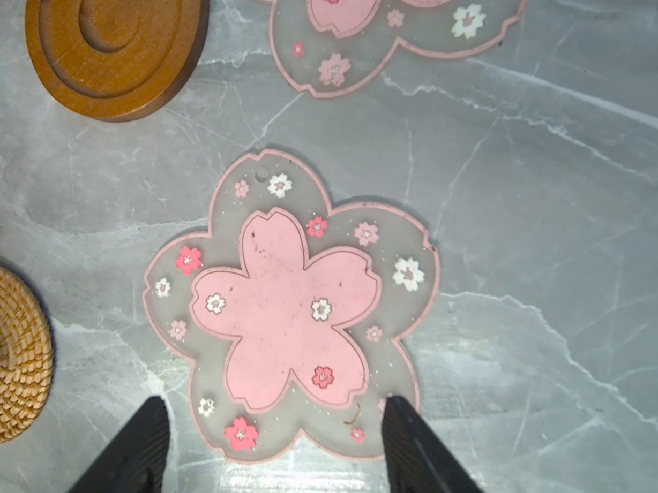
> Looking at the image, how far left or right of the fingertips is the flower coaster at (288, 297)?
Right 0.5 centimeters
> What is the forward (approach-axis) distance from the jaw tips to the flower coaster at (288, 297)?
Around 8.8 centimeters
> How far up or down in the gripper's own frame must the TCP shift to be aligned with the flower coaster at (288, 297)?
Down 3.5 centimeters
